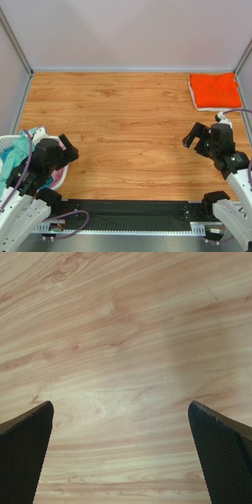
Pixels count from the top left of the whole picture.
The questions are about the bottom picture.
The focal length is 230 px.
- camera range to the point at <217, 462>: 10.7 cm
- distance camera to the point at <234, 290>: 22.5 cm
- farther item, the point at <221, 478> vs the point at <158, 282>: the point at <158, 282>
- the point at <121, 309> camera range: 27.3 cm
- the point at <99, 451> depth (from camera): 30.8 cm
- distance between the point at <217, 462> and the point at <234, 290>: 18.6 cm
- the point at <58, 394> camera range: 32.4 cm
